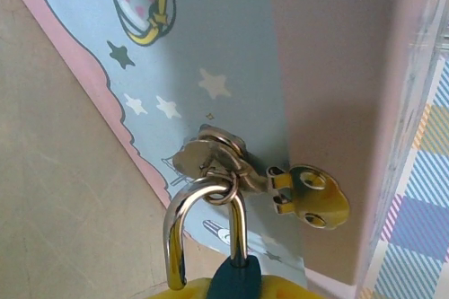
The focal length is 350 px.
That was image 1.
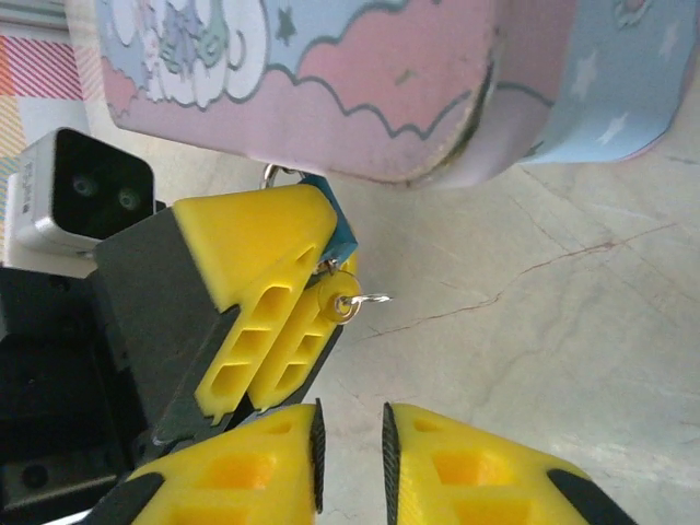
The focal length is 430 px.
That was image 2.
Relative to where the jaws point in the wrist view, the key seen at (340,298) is 0.5 cm up.
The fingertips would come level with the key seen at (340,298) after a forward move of 4.6 cm.
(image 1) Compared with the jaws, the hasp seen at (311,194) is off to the right.
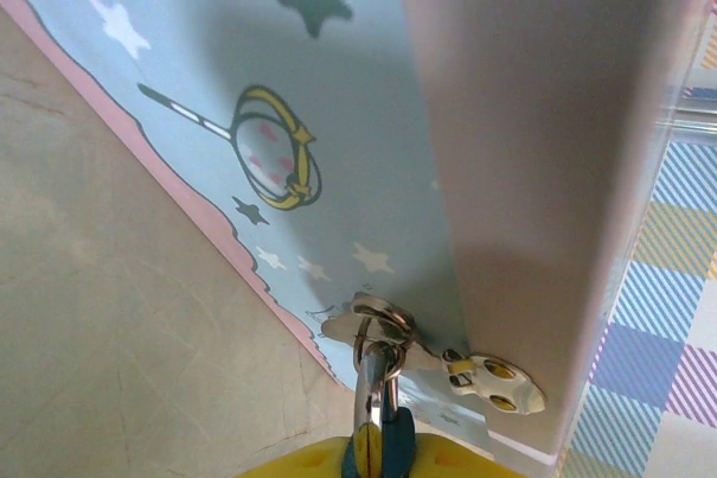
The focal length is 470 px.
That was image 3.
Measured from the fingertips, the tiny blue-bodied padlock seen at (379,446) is 2.3 cm away.
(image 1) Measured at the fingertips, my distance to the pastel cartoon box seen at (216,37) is 6.9 cm.
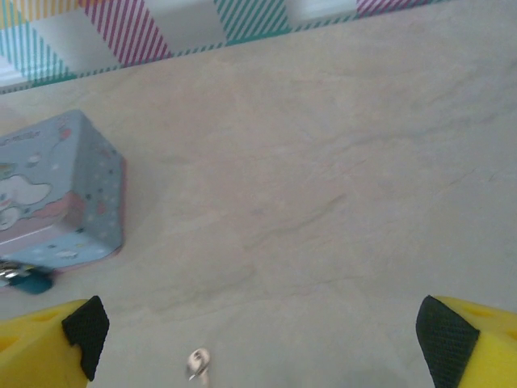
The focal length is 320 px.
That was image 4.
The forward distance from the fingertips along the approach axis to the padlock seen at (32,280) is 14.9 cm.
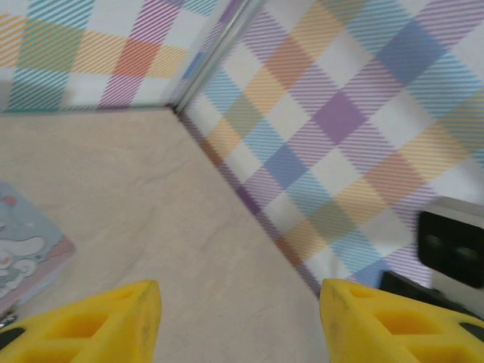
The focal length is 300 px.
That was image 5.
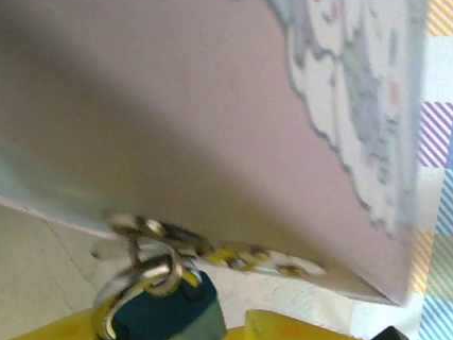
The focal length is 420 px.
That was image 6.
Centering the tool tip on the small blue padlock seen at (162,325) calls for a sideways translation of 0.4 cm left.
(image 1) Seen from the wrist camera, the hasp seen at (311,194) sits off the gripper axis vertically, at 3.8 cm up.
